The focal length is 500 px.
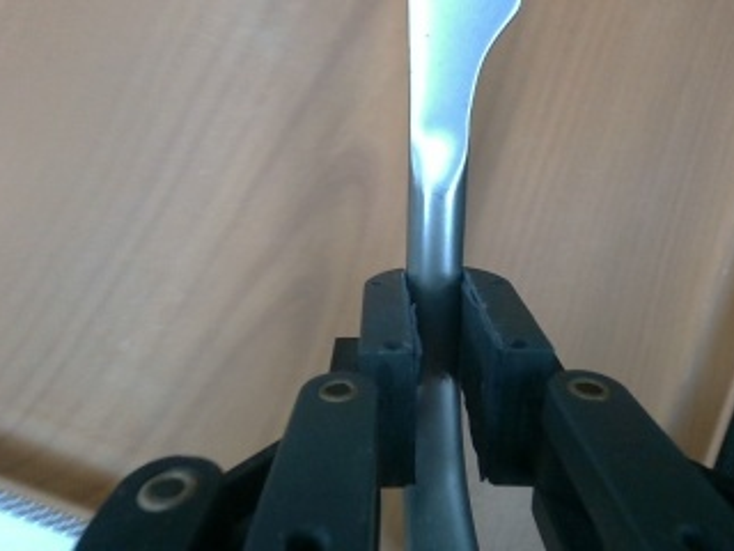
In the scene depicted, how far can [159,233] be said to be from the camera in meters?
0.14

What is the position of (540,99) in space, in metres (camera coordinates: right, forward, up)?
(0.052, 0.148, 0.053)

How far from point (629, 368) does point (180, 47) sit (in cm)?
16.1

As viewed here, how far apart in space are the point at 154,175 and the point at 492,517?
5.25 inches

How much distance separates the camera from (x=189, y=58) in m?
0.14

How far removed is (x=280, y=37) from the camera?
0.14 metres

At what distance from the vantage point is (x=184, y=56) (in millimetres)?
142

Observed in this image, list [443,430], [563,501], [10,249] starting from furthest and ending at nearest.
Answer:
[10,249], [443,430], [563,501]

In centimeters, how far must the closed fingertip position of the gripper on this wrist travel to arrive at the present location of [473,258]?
3.7

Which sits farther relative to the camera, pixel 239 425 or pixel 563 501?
pixel 239 425

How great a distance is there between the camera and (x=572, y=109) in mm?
148

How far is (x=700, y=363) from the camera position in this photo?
0.15 m

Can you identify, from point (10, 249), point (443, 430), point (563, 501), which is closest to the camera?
point (563, 501)

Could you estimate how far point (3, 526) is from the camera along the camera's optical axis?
0.443 feet

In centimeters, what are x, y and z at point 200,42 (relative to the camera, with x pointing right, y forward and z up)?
(-4.7, 14.3, 6.6)

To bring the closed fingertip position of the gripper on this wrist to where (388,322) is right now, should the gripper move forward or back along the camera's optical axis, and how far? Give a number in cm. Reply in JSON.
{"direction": "back", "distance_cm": 3.0}

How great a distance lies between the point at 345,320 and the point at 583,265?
0.07m

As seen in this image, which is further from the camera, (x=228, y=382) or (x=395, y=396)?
(x=228, y=382)

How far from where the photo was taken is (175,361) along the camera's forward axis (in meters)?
0.14

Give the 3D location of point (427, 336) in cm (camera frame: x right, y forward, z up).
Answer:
(1.2, 9.7, -1.2)

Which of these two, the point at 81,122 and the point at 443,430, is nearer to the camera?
the point at 443,430

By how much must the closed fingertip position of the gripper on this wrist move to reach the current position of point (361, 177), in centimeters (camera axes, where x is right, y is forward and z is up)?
(-1.7, 3.0, 3.6)

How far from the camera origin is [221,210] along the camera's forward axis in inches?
5.54

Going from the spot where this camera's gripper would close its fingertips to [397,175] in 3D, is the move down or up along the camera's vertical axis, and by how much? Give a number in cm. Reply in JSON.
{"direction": "up", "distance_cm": 3.6}

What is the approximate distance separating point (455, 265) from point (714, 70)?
12.7cm

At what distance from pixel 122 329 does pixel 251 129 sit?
6.5cm
